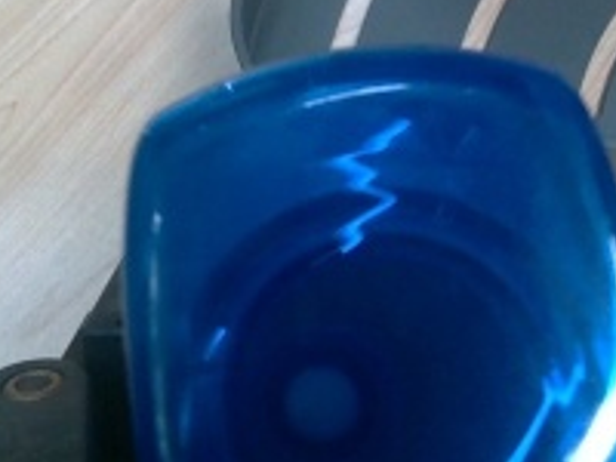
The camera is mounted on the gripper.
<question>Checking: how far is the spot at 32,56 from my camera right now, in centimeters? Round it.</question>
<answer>22cm</answer>
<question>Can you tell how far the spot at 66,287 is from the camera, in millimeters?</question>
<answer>205mm</answer>
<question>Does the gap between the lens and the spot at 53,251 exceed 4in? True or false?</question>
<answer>true</answer>
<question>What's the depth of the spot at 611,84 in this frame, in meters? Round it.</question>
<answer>0.22m</answer>
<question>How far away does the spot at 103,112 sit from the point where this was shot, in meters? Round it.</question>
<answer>0.22m</answer>
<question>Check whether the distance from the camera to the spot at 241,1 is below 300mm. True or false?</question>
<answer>true</answer>
